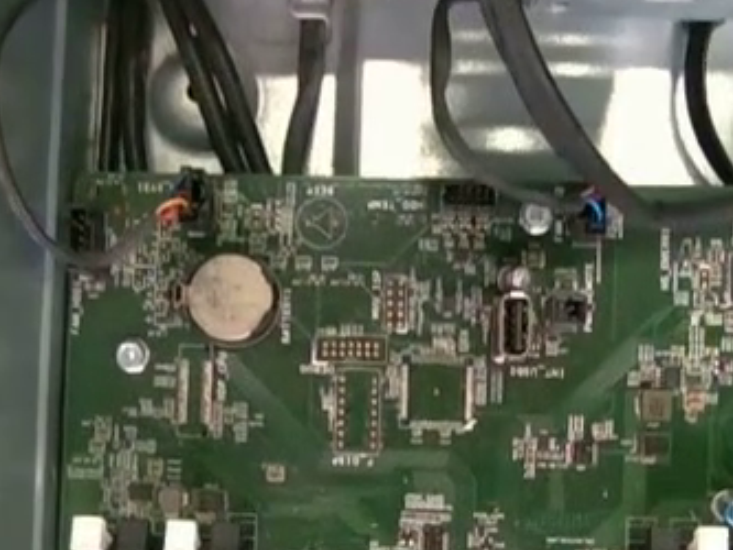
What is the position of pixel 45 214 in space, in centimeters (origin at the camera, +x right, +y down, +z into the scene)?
(-7.3, -1.4, 20.2)

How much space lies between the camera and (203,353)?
0.680 ft

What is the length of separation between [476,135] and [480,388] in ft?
0.21

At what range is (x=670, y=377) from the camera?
7.96 inches

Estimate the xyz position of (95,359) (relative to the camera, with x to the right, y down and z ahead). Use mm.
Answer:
(-64, 20, 208)

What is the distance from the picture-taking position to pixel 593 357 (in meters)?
0.20

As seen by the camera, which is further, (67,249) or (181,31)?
(181,31)

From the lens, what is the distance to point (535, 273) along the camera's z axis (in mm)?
207

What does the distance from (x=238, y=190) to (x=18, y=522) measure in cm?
9.1

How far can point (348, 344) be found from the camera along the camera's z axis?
20.6 centimetres

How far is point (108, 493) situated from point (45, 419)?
0.075ft

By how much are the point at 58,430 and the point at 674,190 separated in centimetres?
15.7

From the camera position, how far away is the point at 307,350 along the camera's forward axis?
0.21m

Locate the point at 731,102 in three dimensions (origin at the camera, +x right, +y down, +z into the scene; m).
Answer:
(0.092, -0.043, 0.224)

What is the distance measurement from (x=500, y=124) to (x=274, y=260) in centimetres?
6.8

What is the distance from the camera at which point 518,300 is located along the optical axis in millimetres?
194

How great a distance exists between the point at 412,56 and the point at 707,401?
112 millimetres

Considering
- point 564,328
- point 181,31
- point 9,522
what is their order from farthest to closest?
point 181,31 > point 564,328 > point 9,522

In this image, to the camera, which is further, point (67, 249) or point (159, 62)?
point (159, 62)

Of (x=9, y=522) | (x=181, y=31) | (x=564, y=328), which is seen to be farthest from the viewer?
(x=181, y=31)

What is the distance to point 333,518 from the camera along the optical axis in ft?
0.66

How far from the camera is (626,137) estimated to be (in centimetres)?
22.4

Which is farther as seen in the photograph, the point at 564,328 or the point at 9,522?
the point at 564,328
